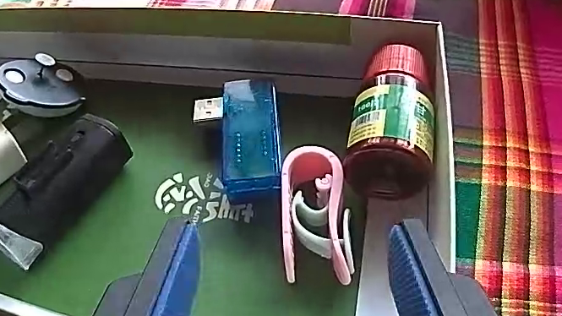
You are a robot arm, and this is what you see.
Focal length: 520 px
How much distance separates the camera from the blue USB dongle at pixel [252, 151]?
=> Approx. 0.193 m
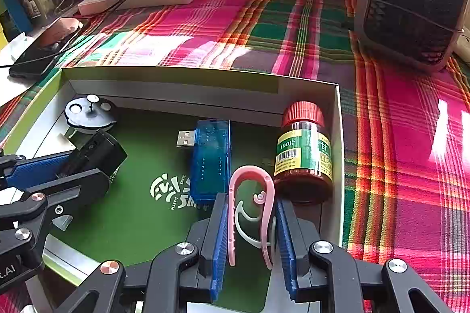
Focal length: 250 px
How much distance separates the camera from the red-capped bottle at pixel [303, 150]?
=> Approx. 0.123 m
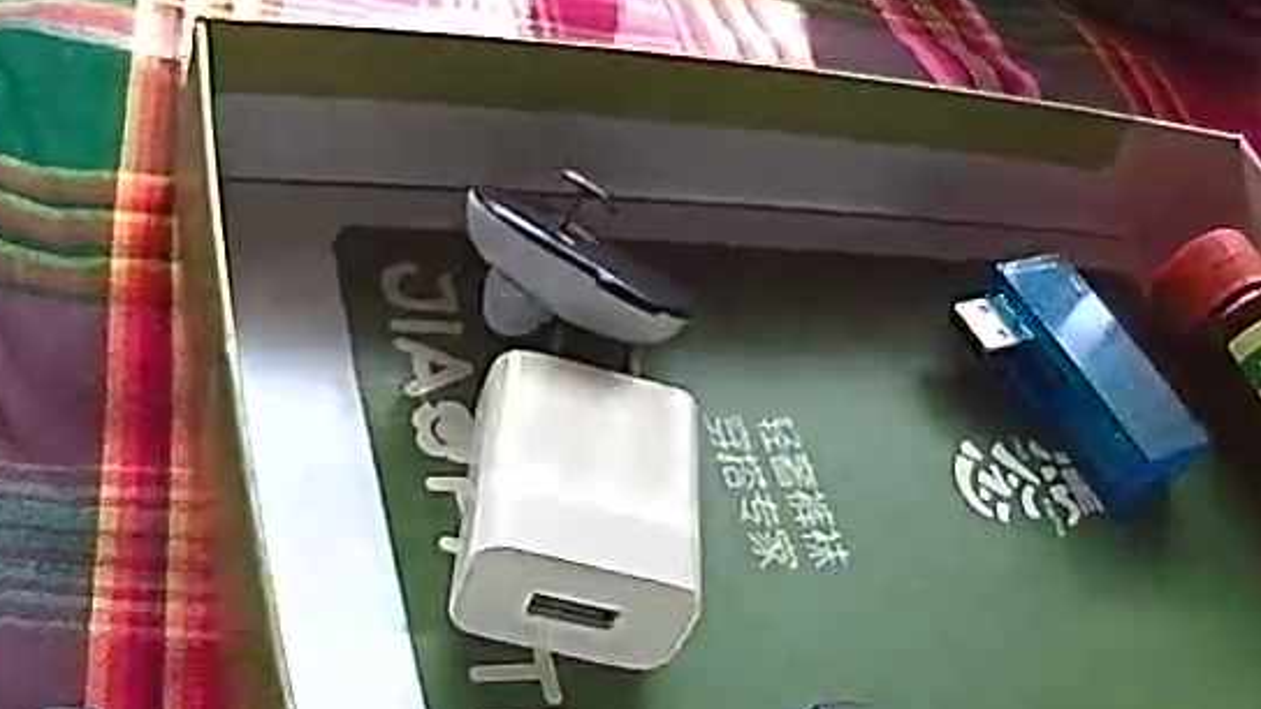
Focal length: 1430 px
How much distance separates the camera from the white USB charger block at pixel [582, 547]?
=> Approx. 0.192 m
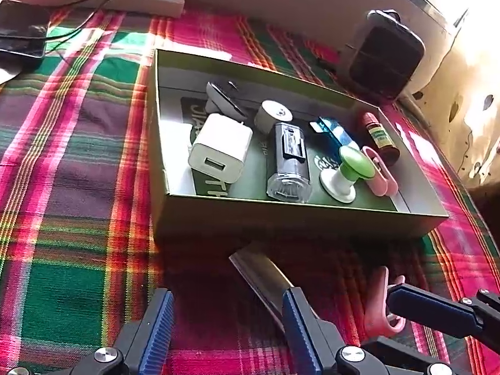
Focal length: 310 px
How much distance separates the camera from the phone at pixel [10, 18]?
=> Approx. 0.205 m
